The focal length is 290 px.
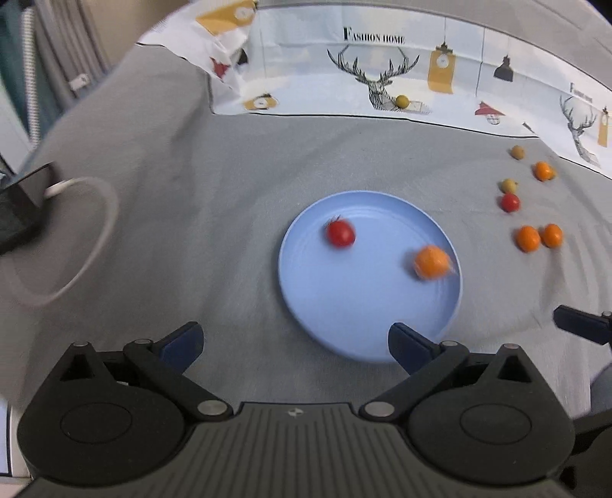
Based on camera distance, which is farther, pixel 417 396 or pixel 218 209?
pixel 218 209

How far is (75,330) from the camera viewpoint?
158 millimetres

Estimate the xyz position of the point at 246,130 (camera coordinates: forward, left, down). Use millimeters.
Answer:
(421, 83, -201)

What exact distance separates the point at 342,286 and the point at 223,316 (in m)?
0.125

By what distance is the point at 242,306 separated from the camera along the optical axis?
281 millimetres

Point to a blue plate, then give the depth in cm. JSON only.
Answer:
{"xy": [344, 314], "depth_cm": 27.3}

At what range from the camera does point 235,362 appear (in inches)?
10.01

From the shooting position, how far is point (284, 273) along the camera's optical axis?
27.8 centimetres

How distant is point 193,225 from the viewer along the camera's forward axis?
0.327 m

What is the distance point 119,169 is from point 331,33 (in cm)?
47.1

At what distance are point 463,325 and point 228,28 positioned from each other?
58.7 cm

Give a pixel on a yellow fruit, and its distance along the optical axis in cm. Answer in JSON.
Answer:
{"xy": [402, 101], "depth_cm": 45.5}

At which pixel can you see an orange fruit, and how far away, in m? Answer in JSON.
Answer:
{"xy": [432, 262], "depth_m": 0.273}

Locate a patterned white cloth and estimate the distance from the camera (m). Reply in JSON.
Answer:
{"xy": [383, 76], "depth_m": 0.494}

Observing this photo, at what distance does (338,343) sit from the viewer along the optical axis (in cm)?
25.2

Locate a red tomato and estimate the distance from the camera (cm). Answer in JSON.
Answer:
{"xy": [339, 233], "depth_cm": 29.7}

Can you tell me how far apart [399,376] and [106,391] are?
0.249 m

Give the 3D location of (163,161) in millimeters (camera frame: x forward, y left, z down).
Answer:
(271, 146, -103)

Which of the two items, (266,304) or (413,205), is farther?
(413,205)

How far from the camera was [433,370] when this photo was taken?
0.075 m

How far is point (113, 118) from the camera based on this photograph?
0.748 ft

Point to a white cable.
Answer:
[111,205]

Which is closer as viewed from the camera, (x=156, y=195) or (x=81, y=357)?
(x=81, y=357)
